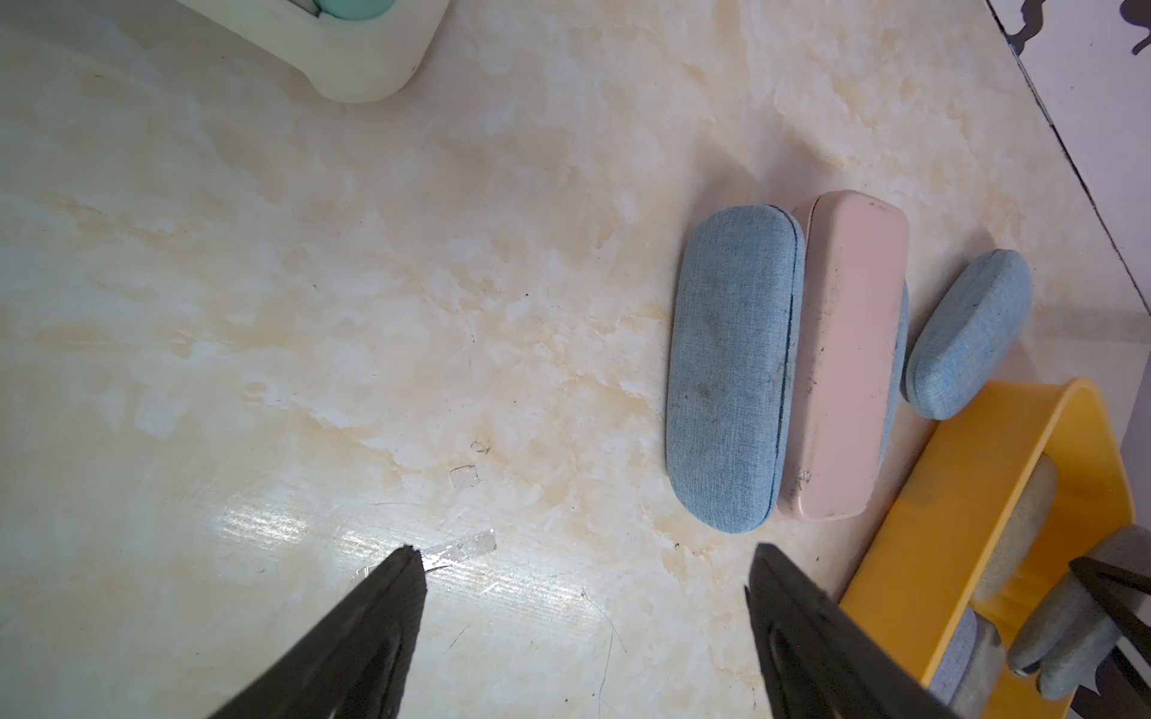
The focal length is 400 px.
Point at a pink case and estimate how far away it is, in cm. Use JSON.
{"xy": [857, 233], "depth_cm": 19.8}
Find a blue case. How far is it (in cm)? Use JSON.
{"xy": [741, 271], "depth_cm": 19.1}
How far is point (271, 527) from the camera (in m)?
0.164
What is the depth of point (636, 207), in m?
0.216
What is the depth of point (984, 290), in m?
0.310
